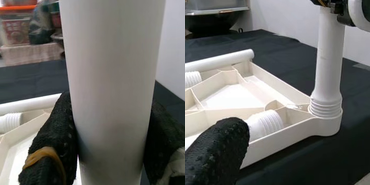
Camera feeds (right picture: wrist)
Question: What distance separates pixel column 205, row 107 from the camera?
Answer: 0.407 m.

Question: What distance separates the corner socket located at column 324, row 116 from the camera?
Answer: 0.302 m.

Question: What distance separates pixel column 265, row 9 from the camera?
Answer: 0.989 m.

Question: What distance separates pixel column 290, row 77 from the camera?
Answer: 0.527 m.

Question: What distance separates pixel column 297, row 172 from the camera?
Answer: 0.279 m.

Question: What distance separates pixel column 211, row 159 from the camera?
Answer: 0.068 m.

